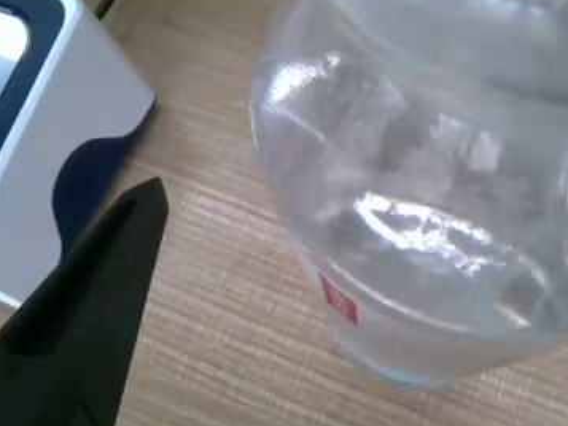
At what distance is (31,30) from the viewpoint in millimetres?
190

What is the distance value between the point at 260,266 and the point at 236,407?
0.187ft

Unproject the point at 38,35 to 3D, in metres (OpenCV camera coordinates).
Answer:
(-0.085, -0.062, 0.188)

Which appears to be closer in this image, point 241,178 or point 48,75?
point 48,75

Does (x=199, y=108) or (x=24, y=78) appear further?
(x=199, y=108)

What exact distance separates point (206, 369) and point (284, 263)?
0.053 meters

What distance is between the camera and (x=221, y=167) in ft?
0.791

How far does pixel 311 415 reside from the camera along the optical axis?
0.195 m

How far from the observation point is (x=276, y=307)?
213 millimetres

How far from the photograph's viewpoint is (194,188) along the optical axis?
238 mm

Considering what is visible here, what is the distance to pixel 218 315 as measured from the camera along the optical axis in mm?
215

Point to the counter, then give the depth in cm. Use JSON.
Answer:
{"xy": [225, 340], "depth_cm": 21.1}

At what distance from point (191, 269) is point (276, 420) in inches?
2.81

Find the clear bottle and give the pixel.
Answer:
(503, 172)

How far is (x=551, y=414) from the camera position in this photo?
182 mm

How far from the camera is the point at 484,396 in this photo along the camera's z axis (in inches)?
7.38

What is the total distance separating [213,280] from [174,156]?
0.063 m

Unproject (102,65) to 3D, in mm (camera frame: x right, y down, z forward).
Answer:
(-67, -55, 201)
